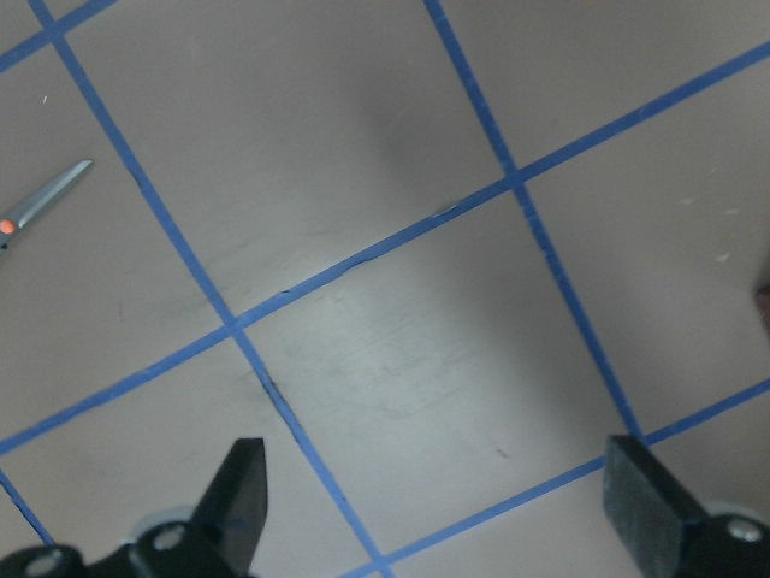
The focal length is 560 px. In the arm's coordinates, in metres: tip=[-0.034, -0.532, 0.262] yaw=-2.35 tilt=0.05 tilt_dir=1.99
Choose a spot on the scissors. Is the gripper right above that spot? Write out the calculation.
Scissors: pixel (15, 222)
Where the gripper would land: (411, 311)
Offset right in the image ≈ -0.298 m
Offset up in the image ≈ 0.070 m
Image right, in the arm's axes = (cos(yaw), sin(yaw)) = (cos(-2.35), sin(-2.35)) = (-0.703, -0.711)
Image up, in the arm's axes = (-sin(yaw), cos(yaw)) = (0.711, -0.703)
Move = offset right × image right + offset up × image up = -0.298 × (-0.703, -0.711) + 0.070 × (0.711, -0.703) = (0.259, 0.163) m
New position = tip + move = (-0.034, -0.532) + (0.259, 0.163) = (0.225, -0.369) m
Length of the move = √(0.259² + 0.163²) = 0.306 m
Lined up (within 0.02 m)? 0.306 ≥ 0.02, so no
